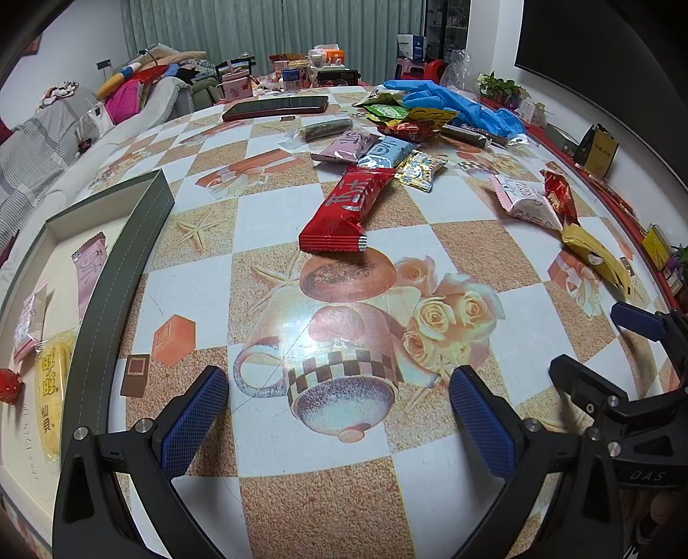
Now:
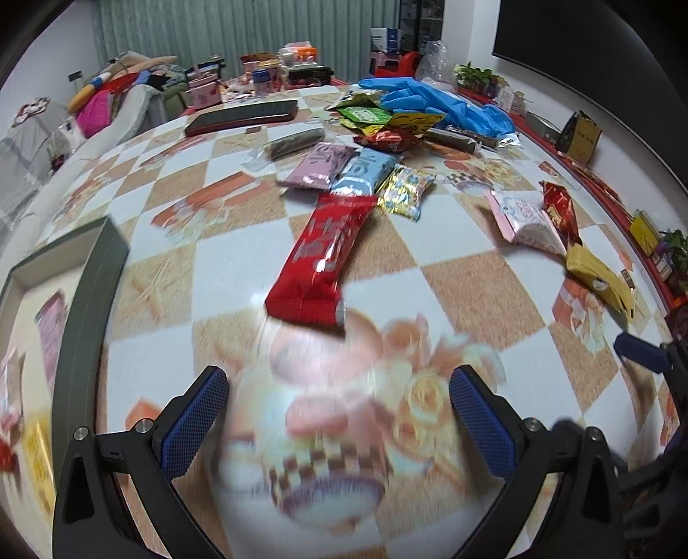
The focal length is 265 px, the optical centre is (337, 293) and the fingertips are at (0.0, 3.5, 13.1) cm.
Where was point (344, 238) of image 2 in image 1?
[367, 193]
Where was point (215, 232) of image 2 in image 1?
[256, 191]
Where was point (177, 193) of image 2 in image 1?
[219, 163]
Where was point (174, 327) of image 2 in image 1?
[215, 257]
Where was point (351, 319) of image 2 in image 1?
[371, 252]
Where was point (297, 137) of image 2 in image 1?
[328, 125]
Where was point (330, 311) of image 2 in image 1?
[353, 243]
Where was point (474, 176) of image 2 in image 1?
[482, 165]
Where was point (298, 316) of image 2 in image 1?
[326, 247]
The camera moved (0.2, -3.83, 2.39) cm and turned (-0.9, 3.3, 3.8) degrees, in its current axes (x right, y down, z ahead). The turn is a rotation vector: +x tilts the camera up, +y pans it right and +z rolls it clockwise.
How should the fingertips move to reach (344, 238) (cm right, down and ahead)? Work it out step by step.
Same point in image 1: (367, 193)
Lens distortion: too large to triangulate
Estimated depth ≈ 13.3 cm
Right of the camera = (x - centre x) × depth / focal length = (344 - 337) × 13.3 / 265 = 0.4 cm
Down from the camera = (y - centre y) × depth / focal length = (238 - 293) × 13.3 / 265 = -2.8 cm
Offset = (right, down, depth) - fingertips = (0.4, -2.8, 13.3) - (0.0, 3.5, 13.1) = (0.4, -6.3, 0.2) cm
Between the fingers? no
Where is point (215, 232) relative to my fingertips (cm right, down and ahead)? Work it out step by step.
Same point in image 1: (256, 191)
Lens distortion: too large to triangulate
Estimated depth ≈ 16.2 cm
Right of the camera ≈ -8.3 cm
Down from the camera ≈ -4.1 cm
Offset = (right, down, depth) - fingertips = (-8.3, -4.1, 16.2) - (0.0, 3.5, 13.1) = (-8.3, -7.6, 3.1) cm
Between the fingers? no
